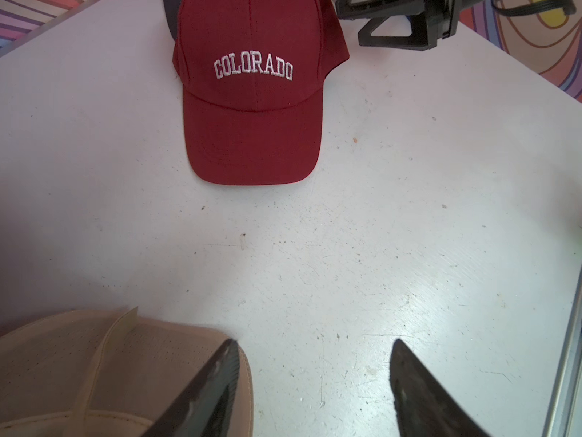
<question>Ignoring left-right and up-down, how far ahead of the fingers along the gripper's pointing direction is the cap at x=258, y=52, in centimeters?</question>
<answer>Close to 21.0 cm.</answer>
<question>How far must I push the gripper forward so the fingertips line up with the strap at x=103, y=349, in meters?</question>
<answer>Around 0.049 m to go.</answer>
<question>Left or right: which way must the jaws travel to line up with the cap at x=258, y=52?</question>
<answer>Left, I think.</answer>
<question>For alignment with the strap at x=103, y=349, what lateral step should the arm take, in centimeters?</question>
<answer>Maybe 14.5 cm to the left.</answer>
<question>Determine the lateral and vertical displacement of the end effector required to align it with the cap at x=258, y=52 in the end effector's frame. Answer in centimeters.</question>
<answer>Go 5.1 cm to the left and 11.2 cm up.</answer>
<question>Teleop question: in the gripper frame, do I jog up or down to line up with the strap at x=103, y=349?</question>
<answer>The gripper should go down.</answer>
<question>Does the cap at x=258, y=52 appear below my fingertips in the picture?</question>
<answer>No.</answer>
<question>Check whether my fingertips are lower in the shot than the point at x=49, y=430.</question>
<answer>No.</answer>
